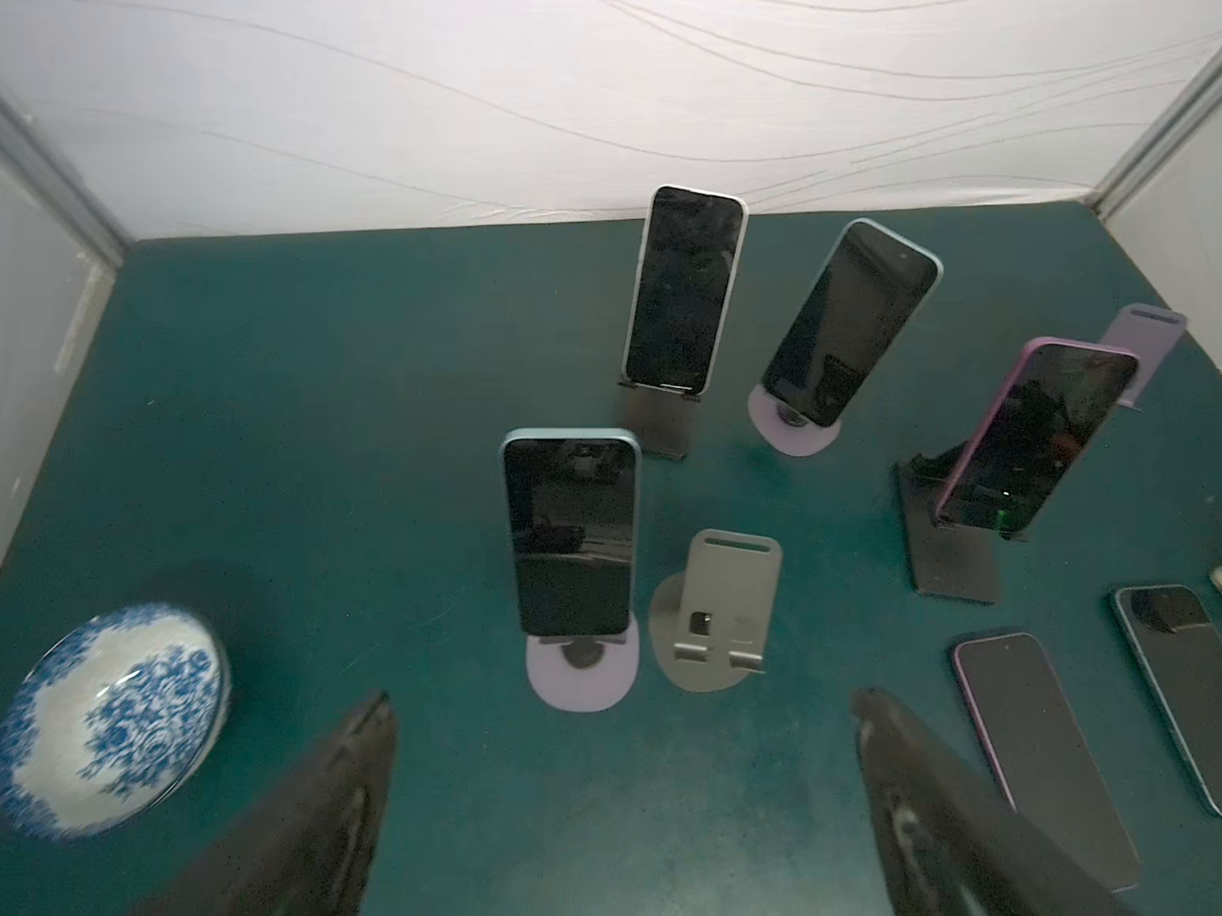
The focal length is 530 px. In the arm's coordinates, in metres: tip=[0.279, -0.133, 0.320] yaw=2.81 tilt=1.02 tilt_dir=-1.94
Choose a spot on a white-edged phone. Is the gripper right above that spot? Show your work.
White-edged phone: pixel (682, 288)
Where the gripper would land: (587, 762)
Error right in the picture ≈ 0.064 m
Error up in the picture ≈ 0.292 m
Picture right, in the arm's axes = (cos(yaw), sin(yaw)) = (cos(2.81), sin(2.81)) = (-0.946, 0.326)
Picture up, in the arm's axes = (-sin(yaw), cos(yaw)) = (-0.326, -0.946)
Move = error right × picture right + error up × picture up = 0.064 × (-0.946, 0.326) + 0.292 × (-0.326, -0.946) = (-0.156, -0.255) m
Target = tip + move = (0.279, -0.133) + (-0.156, -0.255) = (0.123, -0.388) m
Length of the move = √((-0.156)² + (-0.255)²) = 0.299 m
Lined up (within 0.02 m)? 0.299 ≥ 0.02, so no
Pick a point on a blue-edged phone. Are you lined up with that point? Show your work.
Blue-edged phone: pixel (571, 533)
Where the gripper would land: (587, 762)
Error right in the picture ≈ -0.014 m
Error up in the picture ≈ 0.101 m
Picture right, in the arm's axes = (cos(yaw), sin(yaw)) = (cos(2.81), sin(2.81)) = (-0.946, 0.326)
Picture up, in the arm's axes = (-sin(yaw), cos(yaw)) = (-0.326, -0.946)
Move = error right × picture right + error up × picture up = -0.014 × (-0.946, 0.326) + 0.101 × (-0.326, -0.946) = (-0.020, -0.100) m
Target = tip + move = (0.279, -0.133) + (-0.020, -0.100) = (0.259, -0.233) m
Length of the move = √((-0.020)² + (-0.100)²) = 0.102 m
Lined up (within 0.02 m)? 0.102 ≥ 0.02, so no
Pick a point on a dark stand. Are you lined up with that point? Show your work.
Dark stand: pixel (654, 426)
Where the gripper would land: (587, 762)
Error right in the picture ≈ 0.055 m
Error up in the picture ≈ 0.246 m
Picture right, in the arm's axes = (cos(yaw), sin(yaw)) = (cos(2.81), sin(2.81)) = (-0.946, 0.326)
Picture up, in the arm's axes = (-sin(yaw), cos(yaw)) = (-0.326, -0.946)
Move = error right × picture right + error up × picture up = 0.055 × (-0.946, 0.326) + 0.246 × (-0.326, -0.946) = (-0.132, -0.215) m
Target = tip + move = (0.279, -0.133) + (-0.132, -0.215) = (0.147, -0.348) m
Length of the move = √((-0.132)² + (-0.215)²) = 0.252 m
Lined up (within 0.02 m)? 0.252 ≥ 0.02, so no
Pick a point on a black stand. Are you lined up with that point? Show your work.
Black stand: pixel (949, 558)
Where the gripper would land: (587, 762)
Error right in the picture ≈ 0.297 m
Error up in the picture ≈ 0.134 m
Picture right, in the arm's axes = (cos(yaw), sin(yaw)) = (cos(2.81), sin(2.81)) = (-0.946, 0.326)
Picture up, in the arm's axes = (-sin(yaw), cos(yaw)) = (-0.326, -0.946)
Move = error right × picture right + error up × picture up = 0.297 × (-0.946, 0.326) + 0.134 × (-0.326, -0.946) = (-0.325, -0.030) m
Target = tip + move = (0.279, -0.133) + (-0.325, -0.030) = (-0.046, -0.163) m
Length of the move = √((-0.325)² + (-0.030)²) = 0.326 m
Lined up (within 0.02 m)? 0.326 ≥ 0.02, so no
